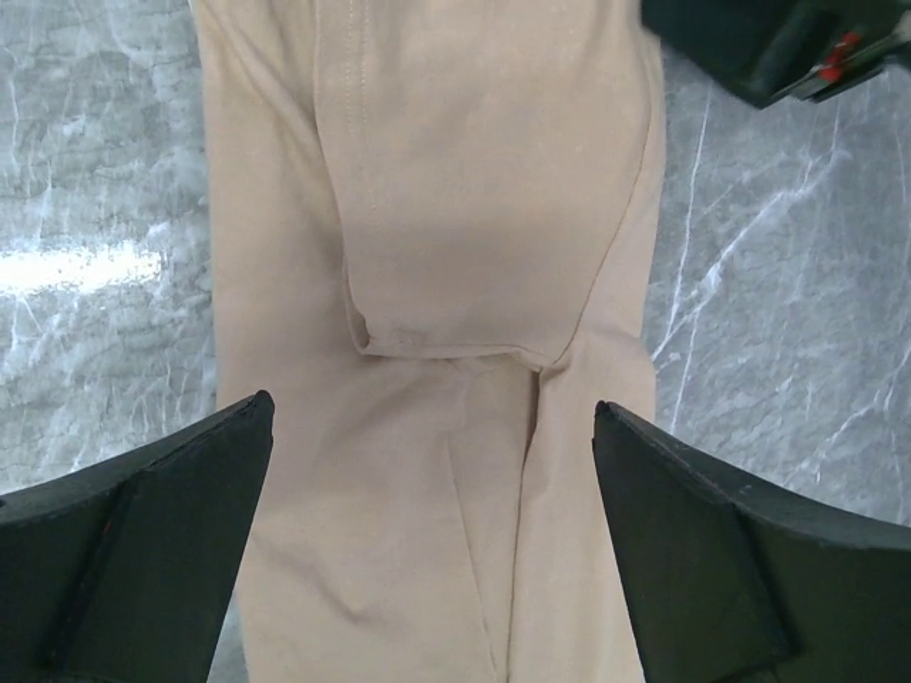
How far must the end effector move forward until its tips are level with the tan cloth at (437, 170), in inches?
Approx. 5.8 inches.
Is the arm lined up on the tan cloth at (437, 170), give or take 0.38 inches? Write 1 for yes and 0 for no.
0
